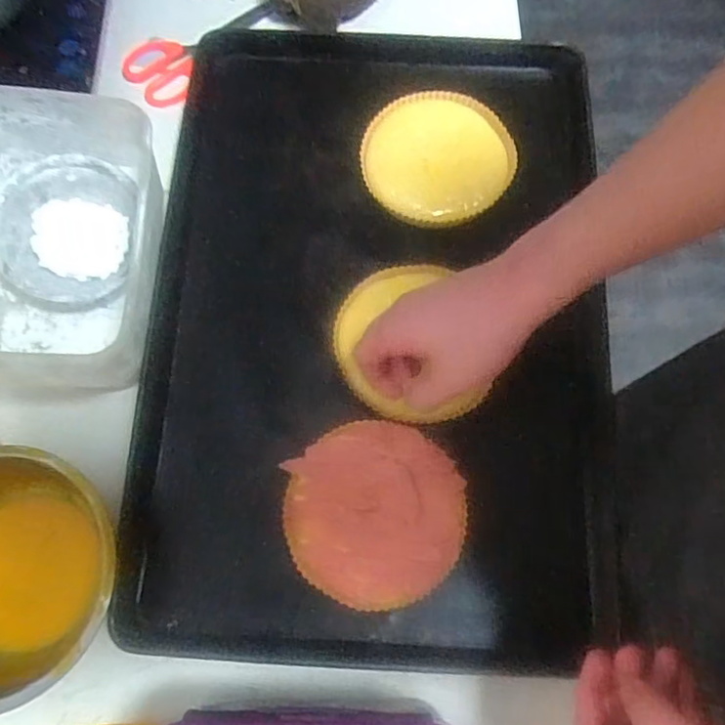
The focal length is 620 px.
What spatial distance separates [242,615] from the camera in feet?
1.68

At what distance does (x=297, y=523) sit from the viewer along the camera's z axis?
51.2 centimetres

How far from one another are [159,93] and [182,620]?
0.52m

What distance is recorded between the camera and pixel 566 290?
410 millimetres

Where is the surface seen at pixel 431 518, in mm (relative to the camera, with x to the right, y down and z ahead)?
(56, 127, 507)

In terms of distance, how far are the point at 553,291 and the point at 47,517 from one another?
0.44 meters

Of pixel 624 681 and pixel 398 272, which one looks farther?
pixel 398 272

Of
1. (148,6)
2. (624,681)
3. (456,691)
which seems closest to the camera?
(624,681)

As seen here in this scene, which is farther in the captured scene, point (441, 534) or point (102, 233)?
point (102, 233)

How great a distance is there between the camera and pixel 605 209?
0.39 meters

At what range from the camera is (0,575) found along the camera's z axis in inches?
19.84

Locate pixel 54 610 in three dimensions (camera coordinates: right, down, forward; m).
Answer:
(-0.247, 0.198, 0.498)

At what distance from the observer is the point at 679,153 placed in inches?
14.30

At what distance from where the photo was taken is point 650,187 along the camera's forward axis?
377 millimetres

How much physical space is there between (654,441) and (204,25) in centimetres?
65.4

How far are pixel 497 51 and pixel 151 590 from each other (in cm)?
61.4

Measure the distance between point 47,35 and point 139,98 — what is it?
94 mm

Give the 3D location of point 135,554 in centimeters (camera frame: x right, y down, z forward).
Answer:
(-18.8, 15.9, 51.6)

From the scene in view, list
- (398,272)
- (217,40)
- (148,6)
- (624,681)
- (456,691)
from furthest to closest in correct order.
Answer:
1. (148,6)
2. (217,40)
3. (398,272)
4. (456,691)
5. (624,681)

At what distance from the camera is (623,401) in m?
0.49

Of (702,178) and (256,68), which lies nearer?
(702,178)

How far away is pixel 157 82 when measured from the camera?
25.65 inches

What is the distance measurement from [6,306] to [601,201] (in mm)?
501
